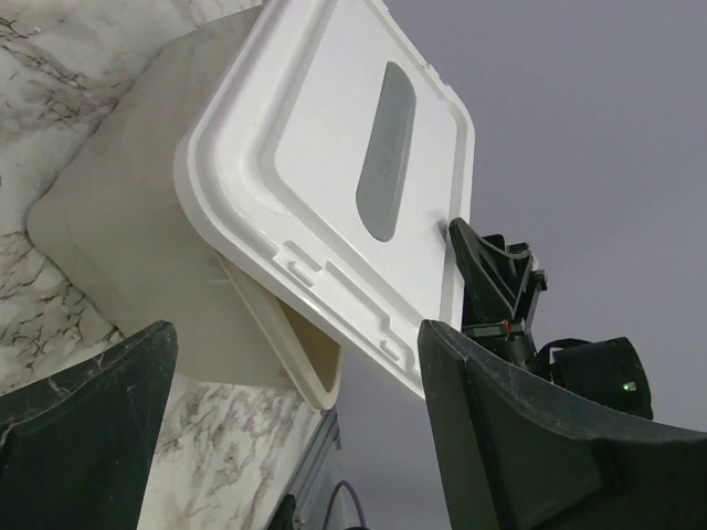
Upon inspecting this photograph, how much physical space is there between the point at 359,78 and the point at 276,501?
512mm

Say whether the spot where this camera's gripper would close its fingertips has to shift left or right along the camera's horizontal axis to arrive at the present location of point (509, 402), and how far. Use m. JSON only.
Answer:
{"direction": "right", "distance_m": 0.044}

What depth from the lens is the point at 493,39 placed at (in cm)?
61.6

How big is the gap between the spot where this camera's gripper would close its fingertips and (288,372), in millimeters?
155

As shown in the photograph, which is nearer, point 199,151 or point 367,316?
point 199,151

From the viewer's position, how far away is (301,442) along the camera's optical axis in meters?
0.679

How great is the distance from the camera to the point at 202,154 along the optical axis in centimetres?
19.3

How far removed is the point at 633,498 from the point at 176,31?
48.6cm

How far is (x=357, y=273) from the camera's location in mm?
253

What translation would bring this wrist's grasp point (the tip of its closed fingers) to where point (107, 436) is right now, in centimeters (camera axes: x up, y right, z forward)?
(-1.5, -3.3, -5.4)

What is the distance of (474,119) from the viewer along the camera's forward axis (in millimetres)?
645

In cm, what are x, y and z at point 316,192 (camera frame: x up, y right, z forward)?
(3.5, -1.8, 23.4)

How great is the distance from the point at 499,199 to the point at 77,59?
1.722 ft

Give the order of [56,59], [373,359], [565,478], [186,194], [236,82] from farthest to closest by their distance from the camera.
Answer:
[56,59]
[373,359]
[236,82]
[186,194]
[565,478]

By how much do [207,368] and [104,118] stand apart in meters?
0.194

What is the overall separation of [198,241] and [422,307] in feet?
0.449

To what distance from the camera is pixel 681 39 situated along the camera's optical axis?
574 millimetres

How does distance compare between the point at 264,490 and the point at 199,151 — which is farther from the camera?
the point at 264,490

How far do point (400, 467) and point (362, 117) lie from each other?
681mm

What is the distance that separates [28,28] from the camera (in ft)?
0.901

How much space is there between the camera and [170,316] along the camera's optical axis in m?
0.290

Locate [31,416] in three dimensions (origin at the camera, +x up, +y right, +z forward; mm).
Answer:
(-24, -51, 71)

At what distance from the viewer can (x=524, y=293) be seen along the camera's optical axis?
1.297 feet

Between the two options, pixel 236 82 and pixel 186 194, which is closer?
pixel 186 194

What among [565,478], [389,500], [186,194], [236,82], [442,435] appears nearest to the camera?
[565,478]

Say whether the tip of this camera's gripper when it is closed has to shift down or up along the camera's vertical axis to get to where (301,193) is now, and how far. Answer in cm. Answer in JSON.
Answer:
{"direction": "up", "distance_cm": 5.4}

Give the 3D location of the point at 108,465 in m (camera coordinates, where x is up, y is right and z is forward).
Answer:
(-0.041, -0.050, 0.094)
